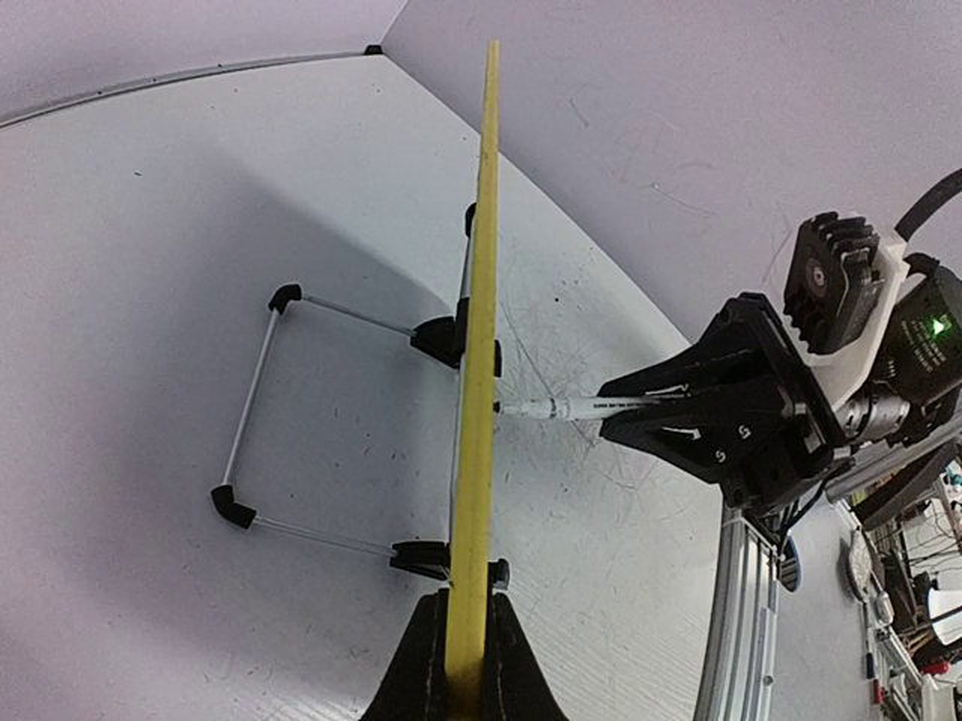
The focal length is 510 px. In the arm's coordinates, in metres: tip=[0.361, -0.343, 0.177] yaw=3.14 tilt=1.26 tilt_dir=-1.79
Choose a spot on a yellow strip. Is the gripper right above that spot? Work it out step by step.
Yellow strip: pixel (472, 506)
Where the gripper would land: (269, 666)
Error right in the picture ≈ -0.014 m (as if seen from straight overhead; perspective puts the point's pixel right of the landing spot)
Error up in the picture ≈ 0.012 m
Picture right, in the arm's axes = (cos(yaw), sin(yaw)) = (cos(3.14), sin(3.14)) = (-1.000, 0.002)
Picture up, in the arm's axes = (-sin(yaw), cos(yaw)) = (-0.002, -1.000)
Move = error right × picture right + error up × picture up = -0.014 × (-1.000, 0.002) + 0.012 × (-0.002, -1.000) = (0.014, -0.012) m
Goal = tip + move = (0.361, -0.343) + (0.014, -0.012) = (0.375, -0.355) m
Distance to move = √(0.014² + (-0.012)²) = 0.018 m
Lined up (within 0.02 m)? 0.018 < 0.02, so yes
